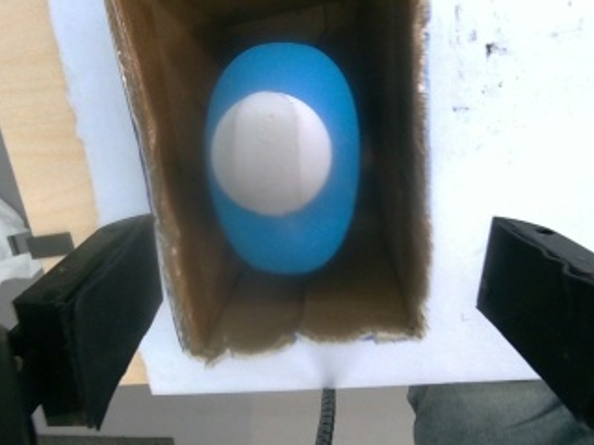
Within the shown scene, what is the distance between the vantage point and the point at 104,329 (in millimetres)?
73

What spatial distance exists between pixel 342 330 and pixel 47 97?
31.3cm

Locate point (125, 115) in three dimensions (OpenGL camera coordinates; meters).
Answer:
(-0.133, 0.083, -0.306)

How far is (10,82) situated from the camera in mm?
321

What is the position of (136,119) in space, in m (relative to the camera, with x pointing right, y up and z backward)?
(-0.056, 0.036, -0.139)

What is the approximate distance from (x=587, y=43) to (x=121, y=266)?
317 millimetres

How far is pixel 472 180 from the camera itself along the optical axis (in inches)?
11.62

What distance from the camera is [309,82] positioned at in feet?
0.398

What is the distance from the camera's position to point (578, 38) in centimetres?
26.7

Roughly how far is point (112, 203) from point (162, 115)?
0.668ft

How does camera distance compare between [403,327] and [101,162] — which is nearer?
[403,327]

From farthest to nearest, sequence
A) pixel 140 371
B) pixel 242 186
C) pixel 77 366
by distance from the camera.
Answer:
pixel 140 371, pixel 242 186, pixel 77 366

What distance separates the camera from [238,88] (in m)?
0.122

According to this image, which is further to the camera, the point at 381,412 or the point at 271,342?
the point at 381,412

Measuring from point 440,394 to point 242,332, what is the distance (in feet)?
1.260

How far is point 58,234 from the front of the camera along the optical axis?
1.165 ft

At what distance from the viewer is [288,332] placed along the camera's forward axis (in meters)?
0.162

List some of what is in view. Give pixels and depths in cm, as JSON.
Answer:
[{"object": "bottle", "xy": [286, 238], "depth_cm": 13.8}, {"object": "carton", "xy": [193, 230], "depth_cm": 17.2}, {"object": "white cap", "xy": [275, 154], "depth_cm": 10.4}]
